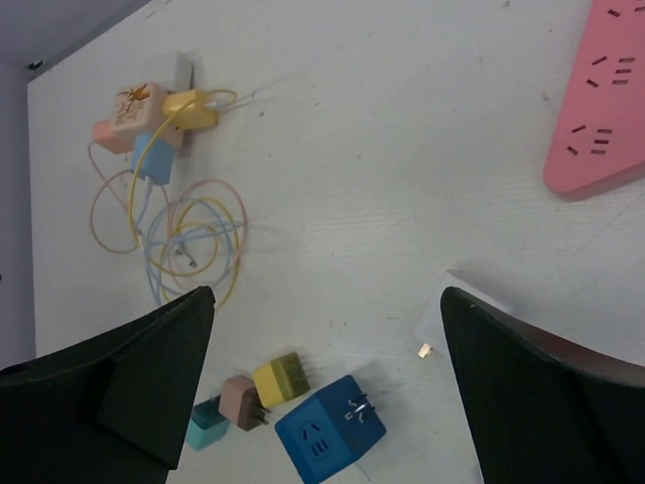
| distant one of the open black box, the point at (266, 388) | not in this picture |
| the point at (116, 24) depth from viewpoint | 57.5 cm |
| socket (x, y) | (136, 109) |
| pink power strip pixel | (600, 102) |
